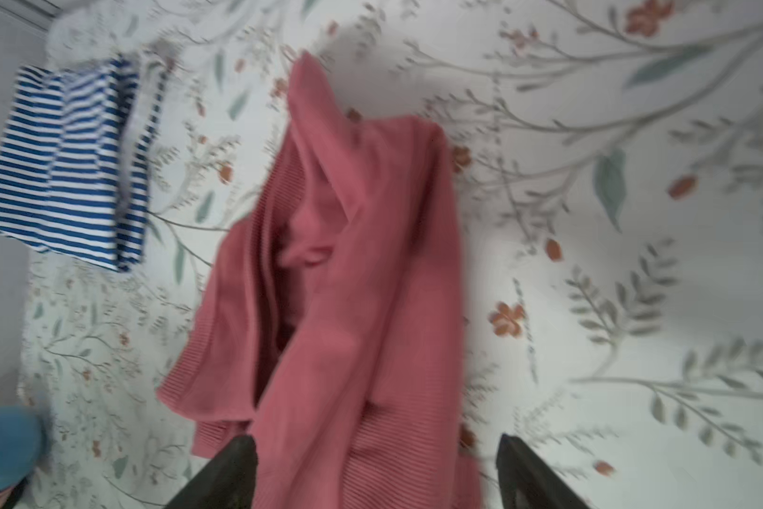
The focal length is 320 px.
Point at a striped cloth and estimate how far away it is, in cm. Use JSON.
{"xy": [67, 197], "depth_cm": 30.2}
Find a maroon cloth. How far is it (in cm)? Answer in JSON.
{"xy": [319, 363], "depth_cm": 14.3}
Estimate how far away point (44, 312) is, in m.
0.415
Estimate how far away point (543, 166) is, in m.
0.151
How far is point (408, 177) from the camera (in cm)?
14.9
